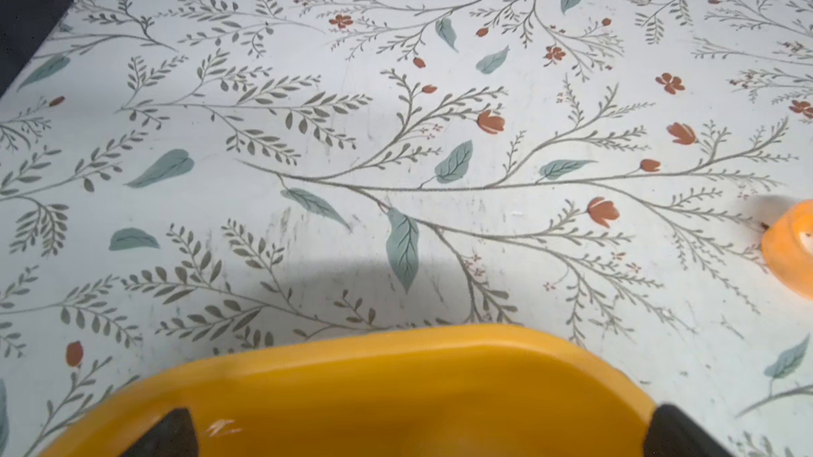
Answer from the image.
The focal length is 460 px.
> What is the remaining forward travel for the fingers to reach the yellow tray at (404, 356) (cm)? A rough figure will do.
Estimated 2 cm.
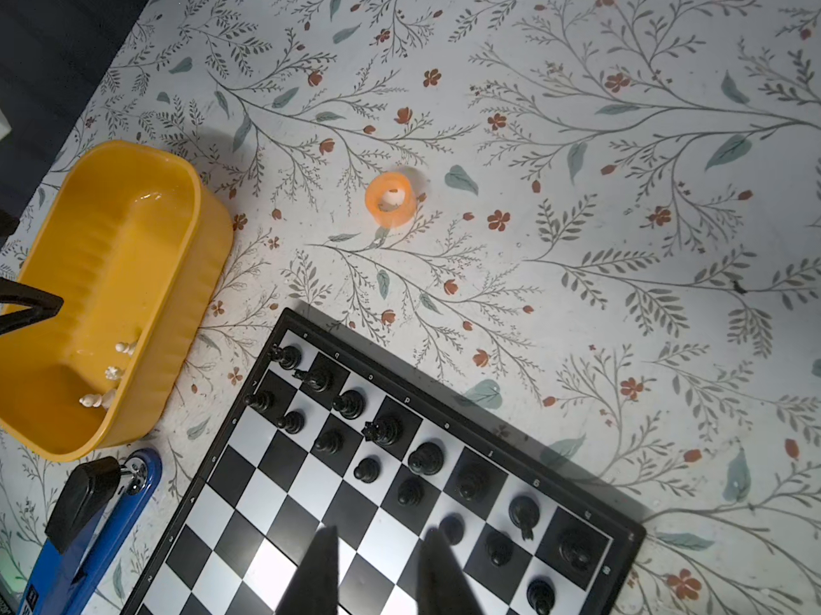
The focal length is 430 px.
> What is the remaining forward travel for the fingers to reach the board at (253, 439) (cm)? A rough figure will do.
Estimated 19 cm.
